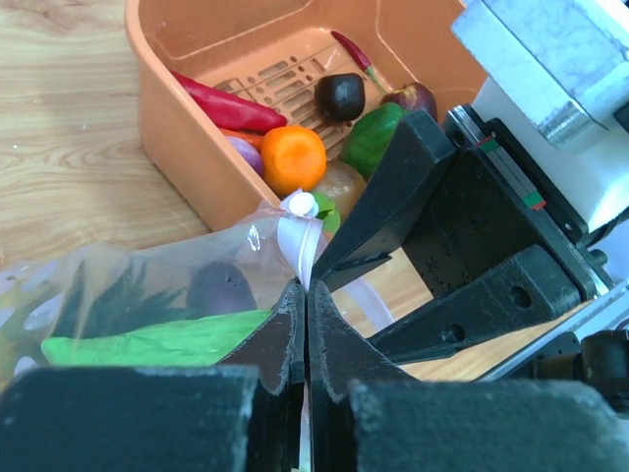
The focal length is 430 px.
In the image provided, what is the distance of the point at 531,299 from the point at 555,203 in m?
0.033

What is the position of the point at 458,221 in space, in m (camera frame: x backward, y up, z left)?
(-0.166, 0.006, -0.056)

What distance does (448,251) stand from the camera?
7.21 inches

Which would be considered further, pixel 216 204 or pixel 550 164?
pixel 216 204

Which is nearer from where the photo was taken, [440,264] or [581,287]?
[581,287]

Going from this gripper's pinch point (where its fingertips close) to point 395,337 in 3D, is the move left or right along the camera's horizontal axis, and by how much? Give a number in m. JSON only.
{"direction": "right", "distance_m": 0.035}

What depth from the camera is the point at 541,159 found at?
0.451 ft

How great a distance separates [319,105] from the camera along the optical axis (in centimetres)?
51.8

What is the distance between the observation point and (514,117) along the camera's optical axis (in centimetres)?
14.1

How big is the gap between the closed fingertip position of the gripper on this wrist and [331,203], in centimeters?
29.9

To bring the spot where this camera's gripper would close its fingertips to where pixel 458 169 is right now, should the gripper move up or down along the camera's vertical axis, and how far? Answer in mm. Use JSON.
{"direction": "up", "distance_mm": 43}

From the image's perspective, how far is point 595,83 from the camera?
3.39 inches

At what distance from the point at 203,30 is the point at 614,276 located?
774 millimetres

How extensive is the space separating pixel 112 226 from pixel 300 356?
1.217 ft

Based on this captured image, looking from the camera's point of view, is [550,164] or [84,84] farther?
[84,84]

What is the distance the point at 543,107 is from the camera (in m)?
0.093

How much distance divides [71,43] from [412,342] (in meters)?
0.482

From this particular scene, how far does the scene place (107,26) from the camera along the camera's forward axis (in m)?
0.477

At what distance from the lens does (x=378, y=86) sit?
597mm

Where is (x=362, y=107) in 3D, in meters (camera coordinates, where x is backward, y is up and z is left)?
(-0.530, 0.160, -0.059)

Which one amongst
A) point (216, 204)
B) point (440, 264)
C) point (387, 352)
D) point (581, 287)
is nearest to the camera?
point (581, 287)

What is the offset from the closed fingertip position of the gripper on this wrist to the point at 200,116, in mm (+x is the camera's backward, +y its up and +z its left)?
(-141, 101, 75)

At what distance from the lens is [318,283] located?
142mm

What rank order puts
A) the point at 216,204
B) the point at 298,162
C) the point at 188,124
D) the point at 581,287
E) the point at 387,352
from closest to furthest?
the point at 581,287
the point at 387,352
the point at 188,124
the point at 216,204
the point at 298,162

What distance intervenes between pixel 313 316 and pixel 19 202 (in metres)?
0.380

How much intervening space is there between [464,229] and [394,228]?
30 millimetres

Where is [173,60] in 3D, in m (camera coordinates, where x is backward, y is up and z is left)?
(-0.422, 0.175, 0.141)
